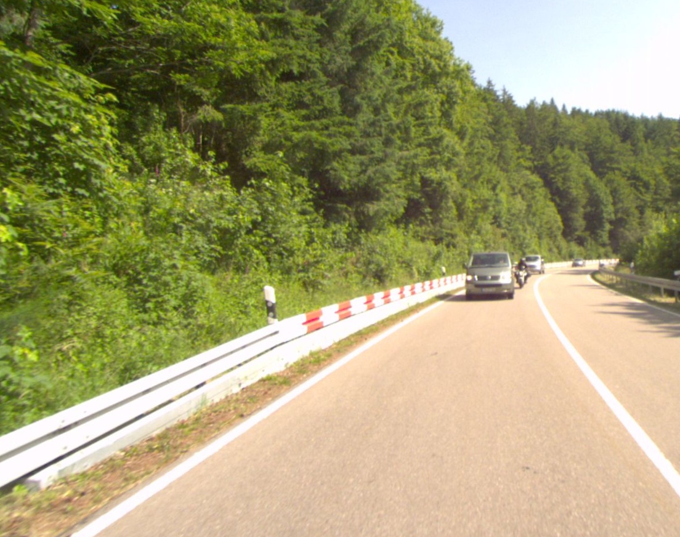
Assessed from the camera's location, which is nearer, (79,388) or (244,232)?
(79,388)

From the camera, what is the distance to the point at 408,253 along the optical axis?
32113mm

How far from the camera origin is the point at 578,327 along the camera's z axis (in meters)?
12.0

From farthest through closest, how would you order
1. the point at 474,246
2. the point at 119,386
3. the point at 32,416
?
the point at 474,246 > the point at 119,386 > the point at 32,416

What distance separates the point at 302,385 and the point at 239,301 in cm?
483

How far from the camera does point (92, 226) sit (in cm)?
1014

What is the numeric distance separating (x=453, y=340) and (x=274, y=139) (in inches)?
339

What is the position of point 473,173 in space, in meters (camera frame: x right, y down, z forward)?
(13.49, -9.38, 53.98)

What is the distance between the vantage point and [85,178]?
10360 millimetres

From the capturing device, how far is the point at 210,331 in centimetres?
1023

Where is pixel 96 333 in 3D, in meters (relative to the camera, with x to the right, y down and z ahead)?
(-3.11, 0.88, 8.81)

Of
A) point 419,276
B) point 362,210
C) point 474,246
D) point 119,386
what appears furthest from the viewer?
point 474,246

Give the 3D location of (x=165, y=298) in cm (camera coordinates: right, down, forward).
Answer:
(-256, 48, 993)

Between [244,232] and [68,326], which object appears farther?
[244,232]

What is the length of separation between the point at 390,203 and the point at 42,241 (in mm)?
18844

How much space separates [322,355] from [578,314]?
8.25m

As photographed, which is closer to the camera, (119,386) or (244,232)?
(119,386)

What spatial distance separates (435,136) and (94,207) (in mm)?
23490

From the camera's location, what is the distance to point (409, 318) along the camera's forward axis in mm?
16293

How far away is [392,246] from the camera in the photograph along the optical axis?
29.3m

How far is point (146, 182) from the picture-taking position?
16267 millimetres

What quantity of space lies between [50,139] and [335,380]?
647 cm

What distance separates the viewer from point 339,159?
19903 millimetres
